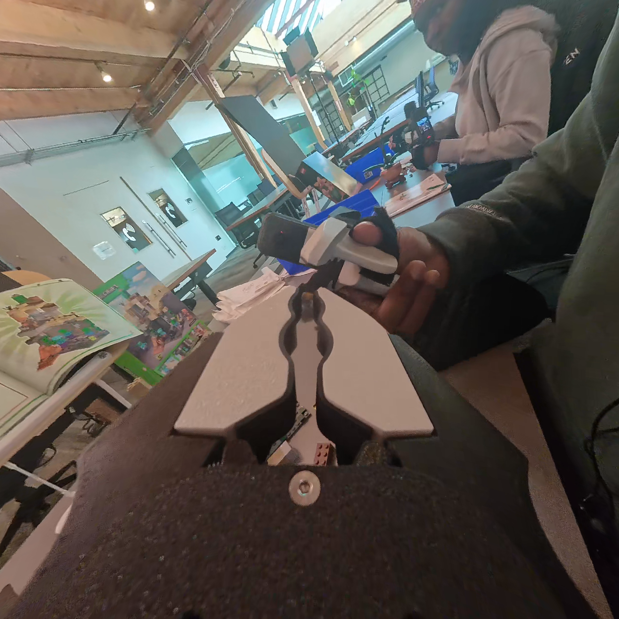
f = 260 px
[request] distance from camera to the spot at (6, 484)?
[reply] 143.1cm
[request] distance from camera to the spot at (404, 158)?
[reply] 129.9cm
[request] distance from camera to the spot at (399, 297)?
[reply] 20.4cm
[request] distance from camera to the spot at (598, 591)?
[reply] 13.8cm
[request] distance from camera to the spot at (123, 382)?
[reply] 306.4cm
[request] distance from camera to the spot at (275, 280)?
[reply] 75.4cm
